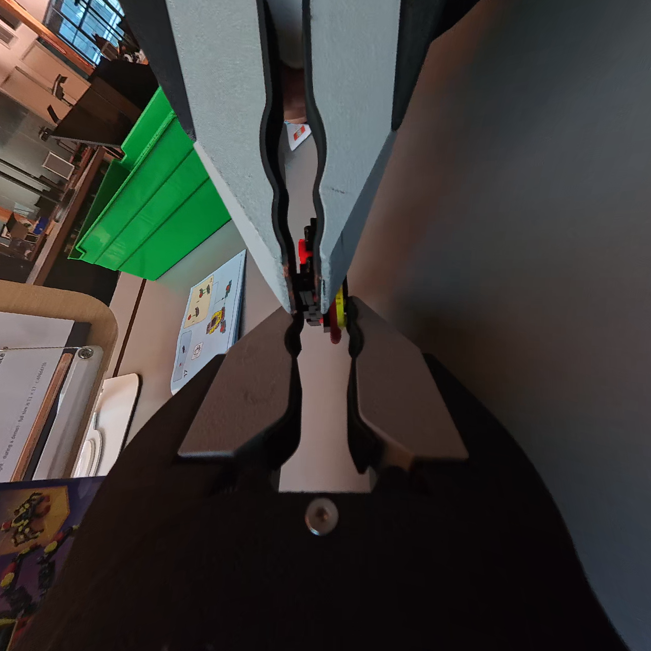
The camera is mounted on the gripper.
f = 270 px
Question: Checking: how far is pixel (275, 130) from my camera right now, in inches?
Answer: It's 3.7 in away.

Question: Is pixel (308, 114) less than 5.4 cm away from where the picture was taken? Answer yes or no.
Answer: No.

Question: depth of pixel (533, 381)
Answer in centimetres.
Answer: 10.9 cm.

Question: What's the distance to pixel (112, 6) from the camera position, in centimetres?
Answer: 431.5 cm.

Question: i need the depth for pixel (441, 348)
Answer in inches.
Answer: Around 5.3 in.

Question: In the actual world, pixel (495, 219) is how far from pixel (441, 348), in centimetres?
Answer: That's roughly 7.2 cm.

